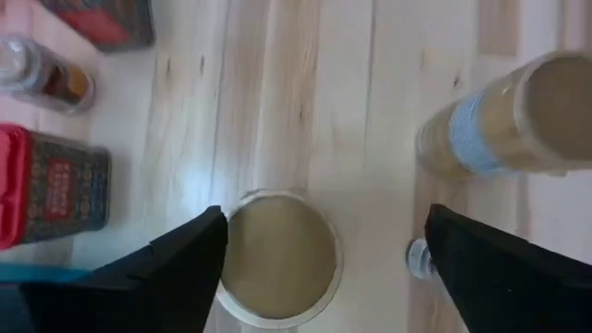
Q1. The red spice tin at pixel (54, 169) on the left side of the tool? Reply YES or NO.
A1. YES

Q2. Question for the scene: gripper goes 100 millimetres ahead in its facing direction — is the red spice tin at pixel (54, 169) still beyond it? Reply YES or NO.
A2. NO

